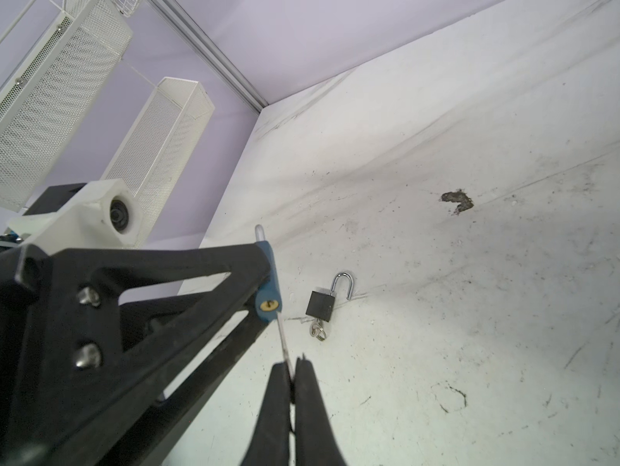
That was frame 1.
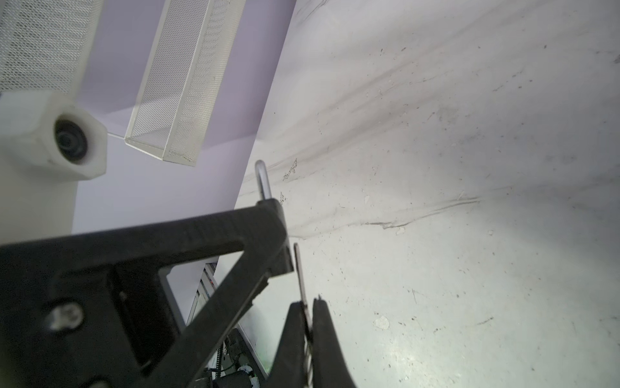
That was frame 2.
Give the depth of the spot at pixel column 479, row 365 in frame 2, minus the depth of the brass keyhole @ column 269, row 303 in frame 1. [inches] 2.4 in
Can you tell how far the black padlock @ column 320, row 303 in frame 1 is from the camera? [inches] approx. 12.6 in
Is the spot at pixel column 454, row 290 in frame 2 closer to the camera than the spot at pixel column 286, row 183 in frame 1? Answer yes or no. yes
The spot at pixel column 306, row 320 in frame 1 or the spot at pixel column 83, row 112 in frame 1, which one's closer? the spot at pixel column 306, row 320 in frame 1
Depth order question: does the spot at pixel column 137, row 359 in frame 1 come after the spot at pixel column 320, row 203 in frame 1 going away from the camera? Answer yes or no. no
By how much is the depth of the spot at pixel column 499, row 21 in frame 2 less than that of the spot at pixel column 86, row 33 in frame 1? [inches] 5.4 in
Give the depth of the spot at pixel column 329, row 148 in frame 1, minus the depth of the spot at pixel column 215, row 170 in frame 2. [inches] -3.4 in
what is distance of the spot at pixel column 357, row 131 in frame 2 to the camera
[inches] approx. 12.3 in
